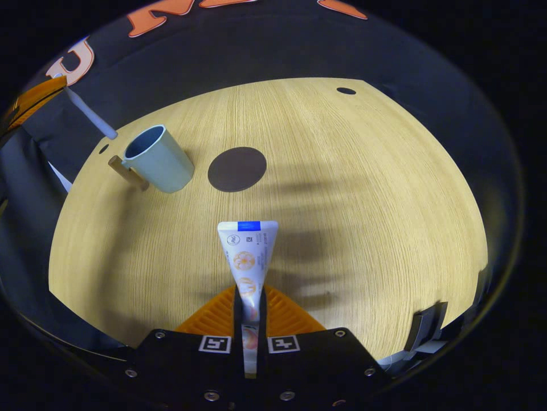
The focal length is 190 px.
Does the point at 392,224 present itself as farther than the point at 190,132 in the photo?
No

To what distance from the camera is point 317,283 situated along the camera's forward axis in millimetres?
169

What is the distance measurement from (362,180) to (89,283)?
1.587 feet

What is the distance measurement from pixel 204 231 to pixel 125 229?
6.10 inches

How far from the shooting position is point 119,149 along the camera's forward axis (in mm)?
374

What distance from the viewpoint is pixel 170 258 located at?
0.197 m

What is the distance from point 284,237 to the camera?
19.8 centimetres

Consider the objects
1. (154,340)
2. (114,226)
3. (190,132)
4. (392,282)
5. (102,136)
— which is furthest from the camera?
(102,136)

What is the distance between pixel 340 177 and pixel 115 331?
41.8cm

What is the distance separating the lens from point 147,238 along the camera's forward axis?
21.7cm

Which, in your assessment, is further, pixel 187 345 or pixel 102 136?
pixel 102 136

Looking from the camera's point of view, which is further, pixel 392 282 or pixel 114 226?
pixel 114 226

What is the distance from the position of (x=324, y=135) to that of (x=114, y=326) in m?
0.477

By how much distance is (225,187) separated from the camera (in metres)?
0.243

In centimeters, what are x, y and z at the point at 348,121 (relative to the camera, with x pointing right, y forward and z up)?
(14.1, 29.2, 17.4)

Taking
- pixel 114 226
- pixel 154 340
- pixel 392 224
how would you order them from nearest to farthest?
pixel 154 340 < pixel 392 224 < pixel 114 226

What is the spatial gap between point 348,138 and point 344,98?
167mm

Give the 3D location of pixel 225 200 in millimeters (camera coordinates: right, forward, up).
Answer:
(-59, 233, 9)

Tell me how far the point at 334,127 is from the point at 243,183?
19.5 centimetres

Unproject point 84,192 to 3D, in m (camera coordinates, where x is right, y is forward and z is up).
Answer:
(-0.501, 0.309, 0.061)

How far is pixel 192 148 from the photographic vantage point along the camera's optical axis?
0.303 meters

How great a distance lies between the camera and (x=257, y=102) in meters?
0.359

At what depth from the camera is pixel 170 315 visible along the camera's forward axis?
158mm
